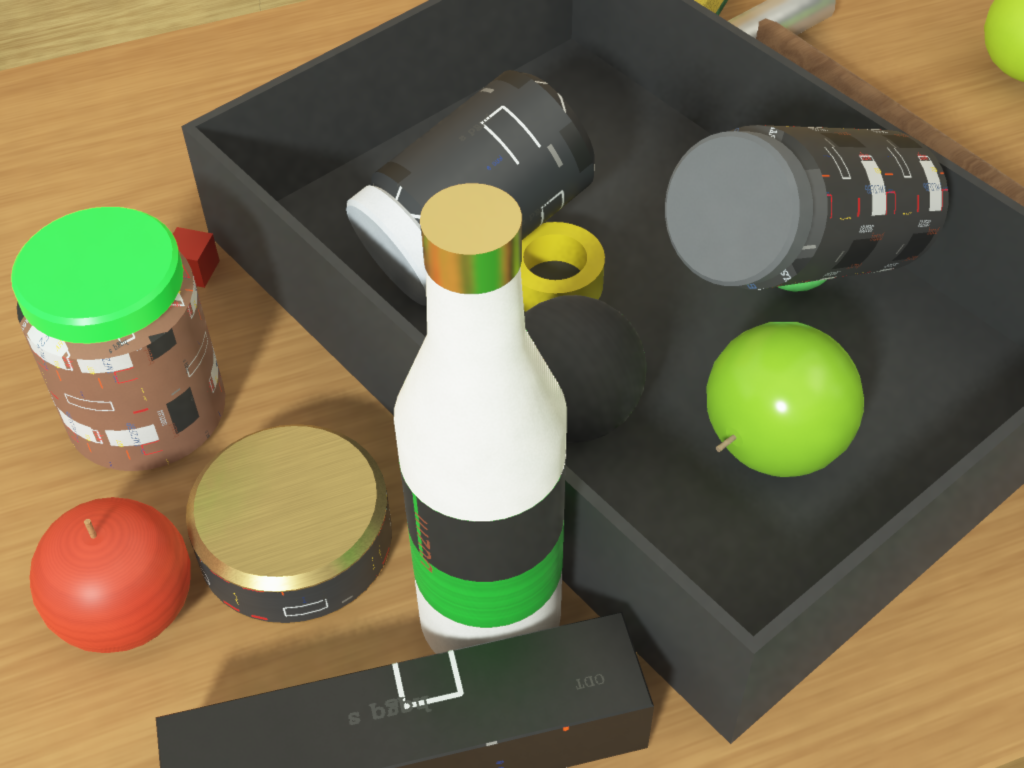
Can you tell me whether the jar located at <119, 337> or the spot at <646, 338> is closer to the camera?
Going with the jar located at <119, 337>.

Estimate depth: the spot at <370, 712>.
It's about 51.4 cm away.

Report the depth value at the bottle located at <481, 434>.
Approximately 44.8 cm.

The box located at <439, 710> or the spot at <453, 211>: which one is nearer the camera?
The spot at <453, 211> is in front.

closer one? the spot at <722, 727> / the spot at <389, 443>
The spot at <722, 727> is closer.

